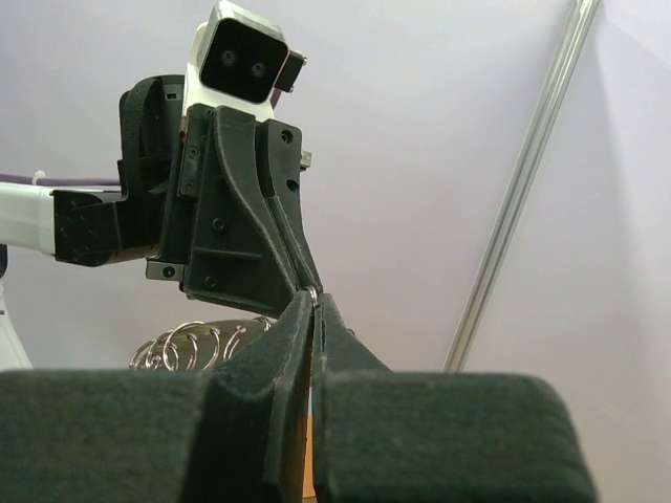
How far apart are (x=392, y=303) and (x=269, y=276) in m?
0.73

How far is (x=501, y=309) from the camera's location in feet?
2.92

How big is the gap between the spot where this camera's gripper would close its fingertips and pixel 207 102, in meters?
0.14

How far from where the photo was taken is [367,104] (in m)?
0.74

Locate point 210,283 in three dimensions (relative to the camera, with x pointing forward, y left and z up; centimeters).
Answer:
(20.9, 6.3, -1.8)

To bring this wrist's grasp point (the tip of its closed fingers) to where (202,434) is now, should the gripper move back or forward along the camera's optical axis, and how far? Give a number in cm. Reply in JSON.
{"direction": "back", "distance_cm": 11.6}

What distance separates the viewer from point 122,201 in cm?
29.2

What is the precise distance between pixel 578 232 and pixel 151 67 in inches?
30.94

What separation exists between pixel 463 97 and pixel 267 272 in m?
0.75

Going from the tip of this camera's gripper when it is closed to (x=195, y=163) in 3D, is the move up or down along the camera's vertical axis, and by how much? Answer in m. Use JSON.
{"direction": "up", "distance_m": 0.064}

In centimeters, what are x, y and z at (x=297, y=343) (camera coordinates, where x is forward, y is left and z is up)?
(9.6, 0.8, -2.2)

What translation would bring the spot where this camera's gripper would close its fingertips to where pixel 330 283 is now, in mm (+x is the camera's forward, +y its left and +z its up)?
(670, -3, -50)

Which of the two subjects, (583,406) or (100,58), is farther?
(583,406)

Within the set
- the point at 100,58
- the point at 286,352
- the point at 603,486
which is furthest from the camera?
the point at 603,486

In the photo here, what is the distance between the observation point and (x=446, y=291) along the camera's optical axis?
0.93 metres

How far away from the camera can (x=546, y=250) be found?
813mm

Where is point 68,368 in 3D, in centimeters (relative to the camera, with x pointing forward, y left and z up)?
(69.8, 45.6, -20.7)

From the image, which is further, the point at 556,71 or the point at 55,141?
the point at 556,71

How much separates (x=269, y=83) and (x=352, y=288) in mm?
634

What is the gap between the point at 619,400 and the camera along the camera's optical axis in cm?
64.5

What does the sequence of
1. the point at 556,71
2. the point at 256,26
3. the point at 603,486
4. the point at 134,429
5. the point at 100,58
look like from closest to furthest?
the point at 134,429
the point at 256,26
the point at 100,58
the point at 603,486
the point at 556,71

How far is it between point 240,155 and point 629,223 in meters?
0.72

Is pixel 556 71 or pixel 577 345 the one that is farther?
pixel 556 71

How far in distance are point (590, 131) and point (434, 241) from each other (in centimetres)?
35.9

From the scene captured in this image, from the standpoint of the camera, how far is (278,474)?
61 mm

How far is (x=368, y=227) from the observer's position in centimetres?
81.1

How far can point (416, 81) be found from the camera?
75.6 cm
